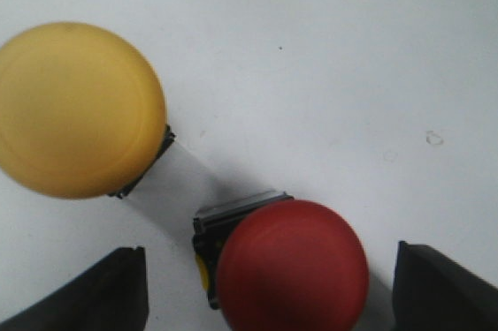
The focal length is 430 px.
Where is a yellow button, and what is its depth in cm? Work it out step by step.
Pixel: (77, 112)
Opposite edges: (76, 23), (76, 197)
Apparent size = 197 - 23 = 174 px
Actual size ≈ 3.8 cm
Distance = focal length × actual size / apparent size = 430 × 3.8 / 174 = 9.4 cm
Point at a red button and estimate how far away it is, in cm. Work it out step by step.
Pixel: (293, 277)
Opposite edges: (223, 314), (361, 245)
Apparent size = √((361 - 223)² + (314 - 245)²) = 154 px
Actual size ≈ 3.8 cm
Distance = focal length × actual size / apparent size = 430 × 3.8 / 154 = 10.6 cm
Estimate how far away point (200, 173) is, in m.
0.173
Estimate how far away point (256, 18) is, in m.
0.180
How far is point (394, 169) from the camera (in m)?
0.195
